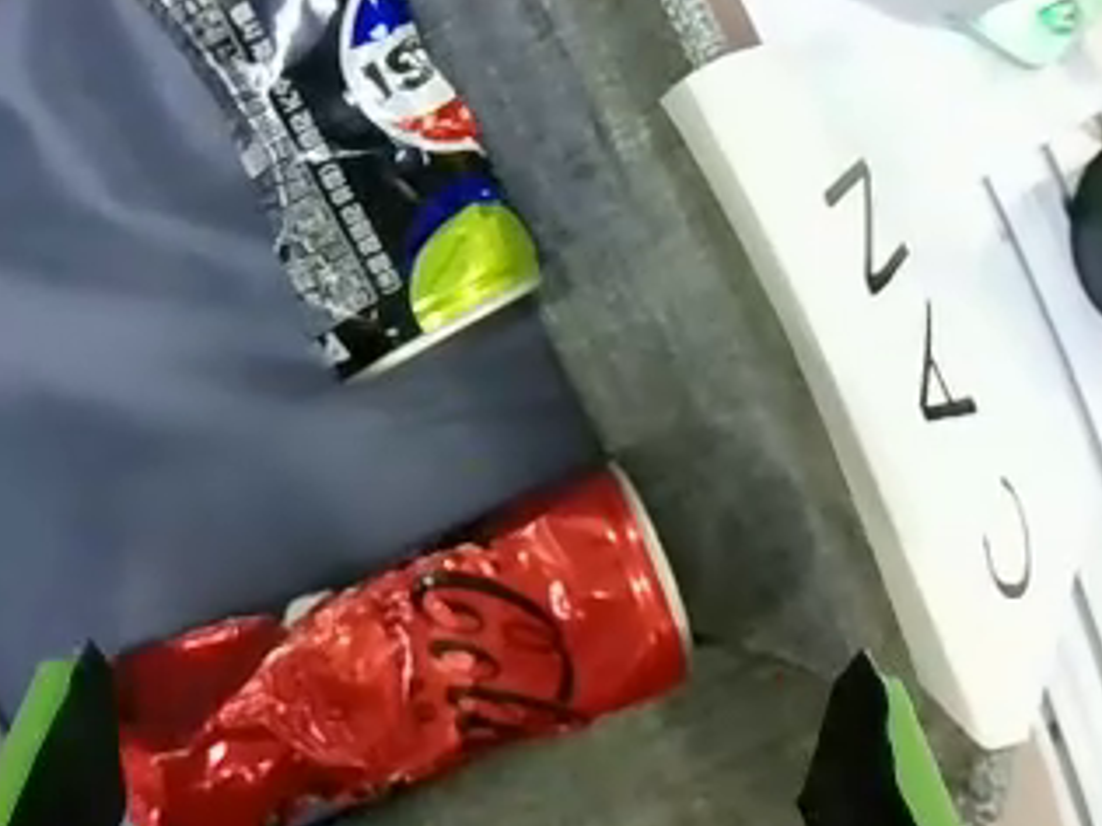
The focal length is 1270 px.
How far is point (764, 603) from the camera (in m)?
0.276
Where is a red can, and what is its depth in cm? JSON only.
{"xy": [407, 670], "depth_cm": 25.1}
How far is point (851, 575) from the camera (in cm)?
26.6
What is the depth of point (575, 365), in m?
0.284
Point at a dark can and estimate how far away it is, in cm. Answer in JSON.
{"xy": [341, 96], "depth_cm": 24.2}
